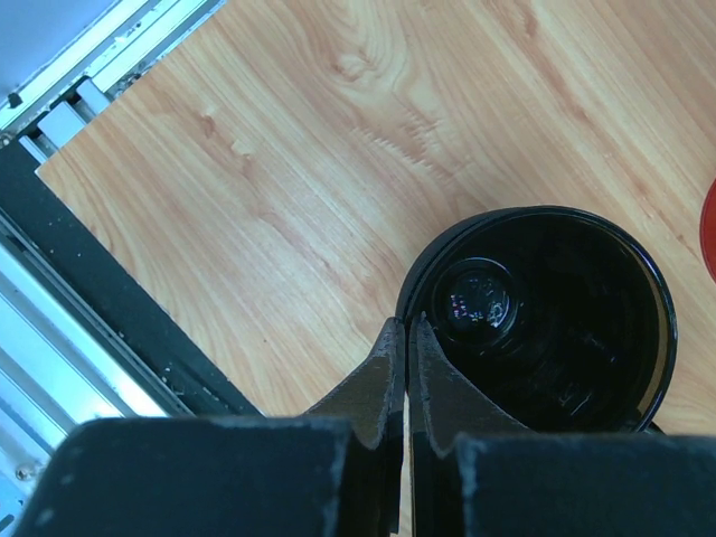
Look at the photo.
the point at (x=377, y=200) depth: 11 in.
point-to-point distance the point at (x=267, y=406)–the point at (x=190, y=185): 5 in.
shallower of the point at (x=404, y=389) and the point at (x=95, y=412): The point at (x=404, y=389).
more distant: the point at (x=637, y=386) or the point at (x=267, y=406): The point at (x=267, y=406).
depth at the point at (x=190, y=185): 11 in.
